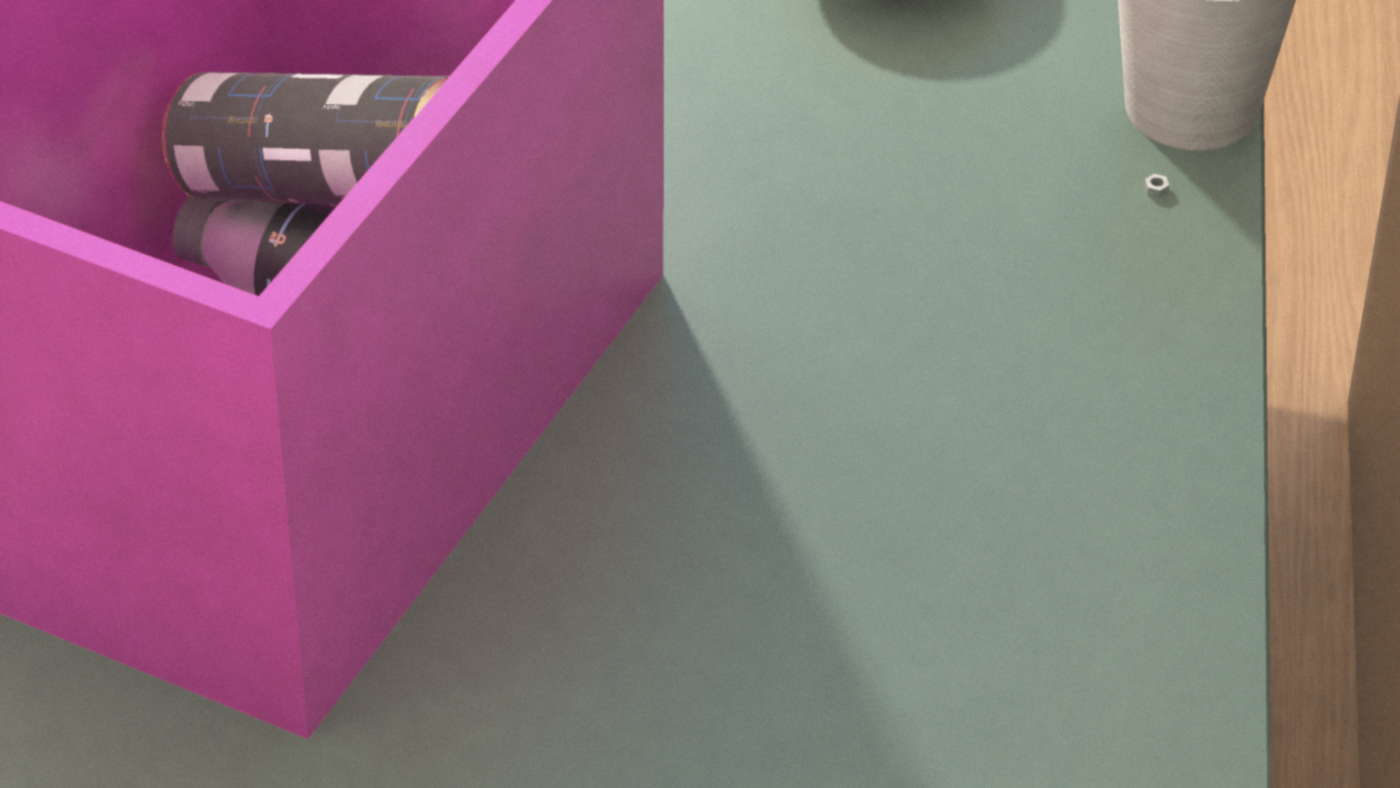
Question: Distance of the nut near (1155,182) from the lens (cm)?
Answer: 180cm from the camera.

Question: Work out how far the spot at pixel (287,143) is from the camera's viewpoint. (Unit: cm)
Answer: About 163cm from the camera.

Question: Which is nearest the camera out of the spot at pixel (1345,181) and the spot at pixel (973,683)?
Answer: The spot at pixel (973,683) is closer.

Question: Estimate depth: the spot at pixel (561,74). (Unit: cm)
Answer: Maybe 157cm.

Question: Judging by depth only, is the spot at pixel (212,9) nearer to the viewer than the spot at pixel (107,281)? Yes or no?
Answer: no

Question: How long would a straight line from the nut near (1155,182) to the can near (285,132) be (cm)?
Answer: Close to 41cm.

